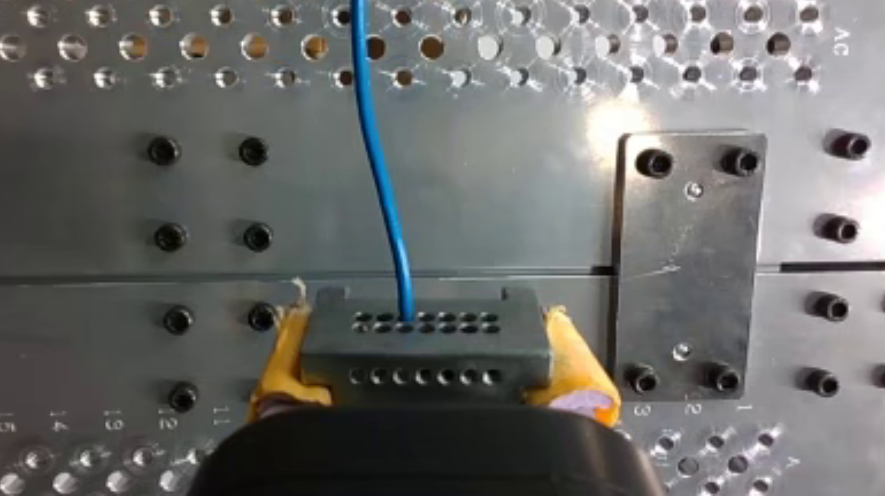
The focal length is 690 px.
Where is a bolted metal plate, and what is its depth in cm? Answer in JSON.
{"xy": [690, 203], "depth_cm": 24.7}
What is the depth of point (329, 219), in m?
0.247
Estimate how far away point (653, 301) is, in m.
0.255
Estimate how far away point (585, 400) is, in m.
0.111
